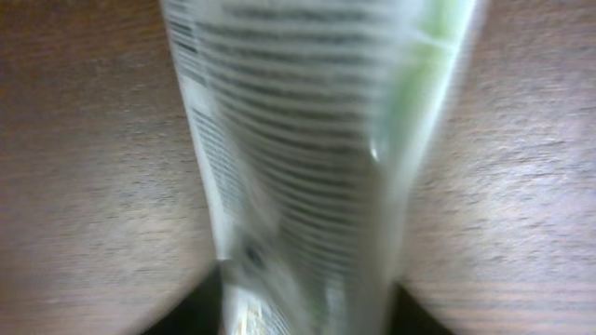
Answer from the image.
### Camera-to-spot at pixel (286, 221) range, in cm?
10.1 cm.

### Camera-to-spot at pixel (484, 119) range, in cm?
8.3 cm.

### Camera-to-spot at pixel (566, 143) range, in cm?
8.4 cm.

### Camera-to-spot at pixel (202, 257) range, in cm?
12.7 cm.

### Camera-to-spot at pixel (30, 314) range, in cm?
16.9 cm.

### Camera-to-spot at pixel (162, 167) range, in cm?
10.3 cm.

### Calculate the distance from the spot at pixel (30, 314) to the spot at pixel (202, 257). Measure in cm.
12.6 cm.

